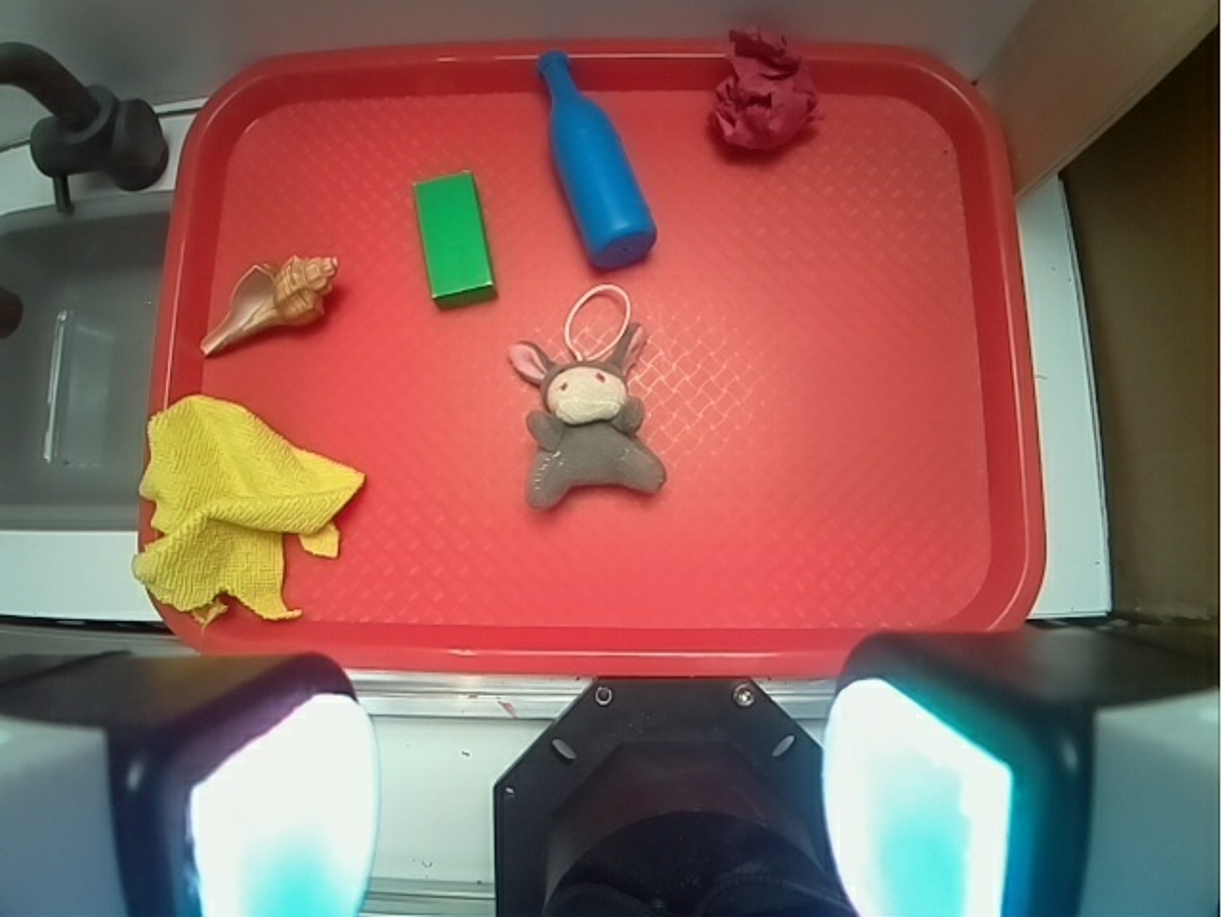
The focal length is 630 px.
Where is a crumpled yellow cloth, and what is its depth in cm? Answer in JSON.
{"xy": [233, 501], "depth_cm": 27.6}
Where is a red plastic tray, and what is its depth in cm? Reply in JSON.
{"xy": [860, 478], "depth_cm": 29.9}
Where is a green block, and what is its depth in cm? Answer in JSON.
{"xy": [453, 237], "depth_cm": 29.8}
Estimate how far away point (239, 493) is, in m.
0.28
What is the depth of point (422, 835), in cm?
29.7
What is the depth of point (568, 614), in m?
0.30
